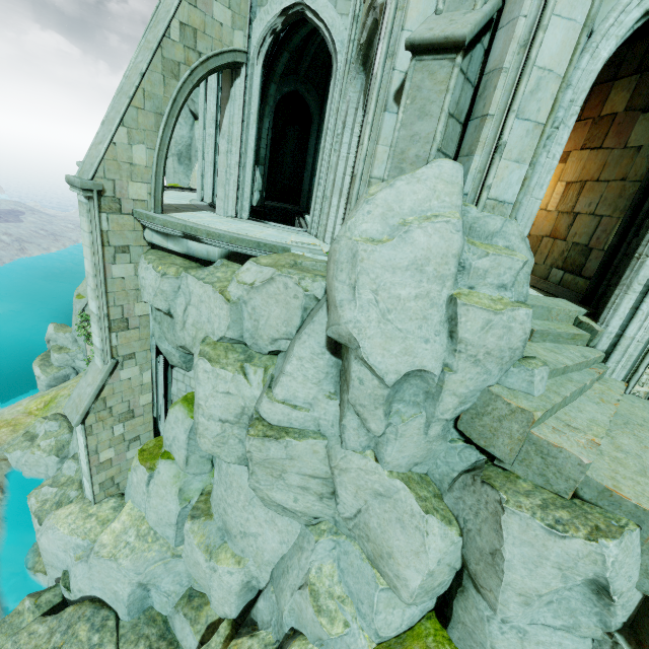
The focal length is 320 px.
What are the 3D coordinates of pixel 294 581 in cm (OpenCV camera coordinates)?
(-61, 528, 666)

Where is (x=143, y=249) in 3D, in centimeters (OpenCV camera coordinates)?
(-504, -208, 904)

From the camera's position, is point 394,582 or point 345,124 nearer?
point 394,582

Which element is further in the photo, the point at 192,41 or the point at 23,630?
the point at 23,630

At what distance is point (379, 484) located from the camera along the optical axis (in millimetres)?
5141

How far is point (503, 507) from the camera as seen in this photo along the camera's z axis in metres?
3.92

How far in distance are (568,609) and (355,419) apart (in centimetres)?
351

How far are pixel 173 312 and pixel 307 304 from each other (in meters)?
3.78

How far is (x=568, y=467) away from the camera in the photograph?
12.7 feet

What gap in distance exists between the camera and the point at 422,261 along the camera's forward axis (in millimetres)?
4020

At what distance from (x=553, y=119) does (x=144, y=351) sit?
11.1 meters

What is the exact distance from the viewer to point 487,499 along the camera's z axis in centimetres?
424

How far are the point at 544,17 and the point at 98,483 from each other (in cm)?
1497

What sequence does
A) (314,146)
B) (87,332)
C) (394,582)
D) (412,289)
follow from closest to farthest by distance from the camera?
(412,289)
(394,582)
(87,332)
(314,146)

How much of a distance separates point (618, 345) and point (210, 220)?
10.1 m

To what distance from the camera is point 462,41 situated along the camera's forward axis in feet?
12.7

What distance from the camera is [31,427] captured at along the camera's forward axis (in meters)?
18.6

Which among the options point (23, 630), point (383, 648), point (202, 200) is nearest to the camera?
point (383, 648)

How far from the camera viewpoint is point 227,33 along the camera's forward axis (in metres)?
8.63

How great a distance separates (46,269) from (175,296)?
5324cm

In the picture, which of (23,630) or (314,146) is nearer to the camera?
(23,630)

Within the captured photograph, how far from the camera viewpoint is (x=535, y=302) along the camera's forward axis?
21.0ft

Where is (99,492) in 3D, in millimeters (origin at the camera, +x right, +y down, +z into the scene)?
(-7538, 5632, 10891)
